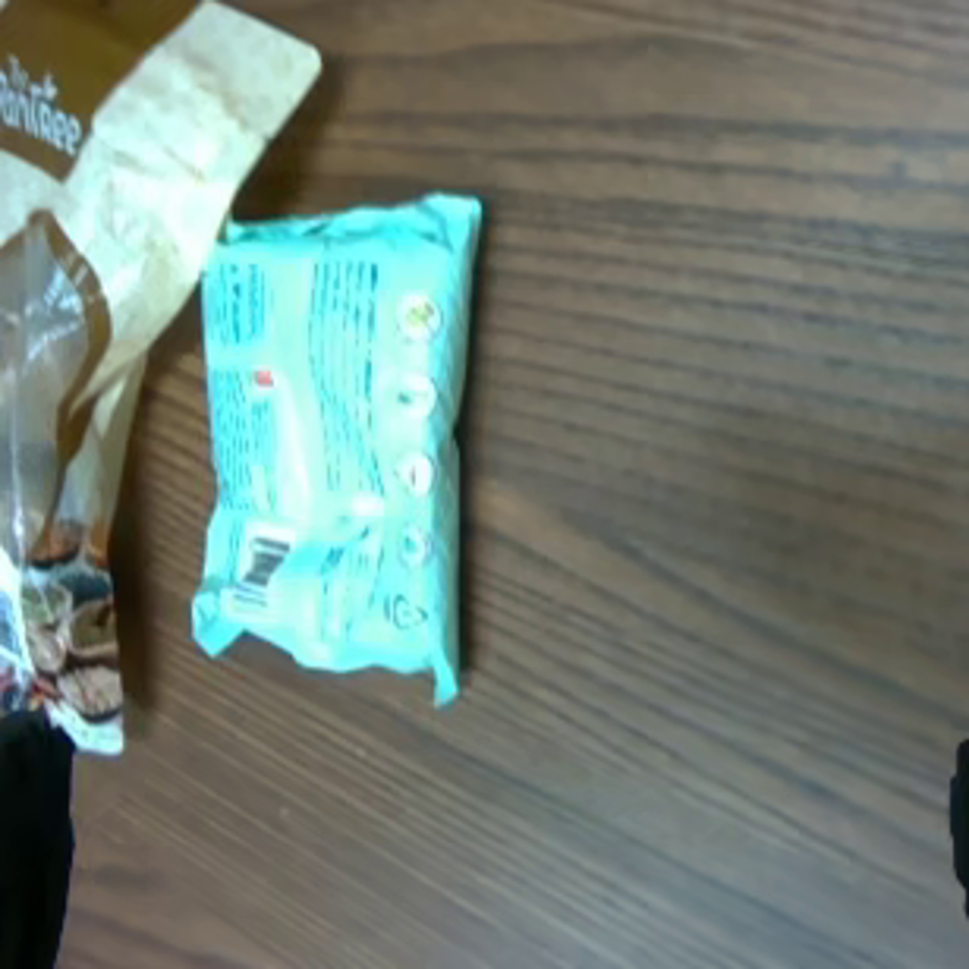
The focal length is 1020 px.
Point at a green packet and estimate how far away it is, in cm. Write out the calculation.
Location: (341, 287)
Edges: (321, 669), (343, 213)
Apparent size = √((343 - 321)² + (669 - 213)²) = 457 px
Actual size ≈ 12.2 cm
Distance = focal length · actual size / apparent size = 1020 · 12.2 / 457 = 27.2 cm
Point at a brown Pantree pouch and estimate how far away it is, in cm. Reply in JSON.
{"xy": [111, 92], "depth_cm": 26.6}
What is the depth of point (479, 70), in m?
0.26
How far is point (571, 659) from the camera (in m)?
0.26
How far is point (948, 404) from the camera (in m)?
0.22
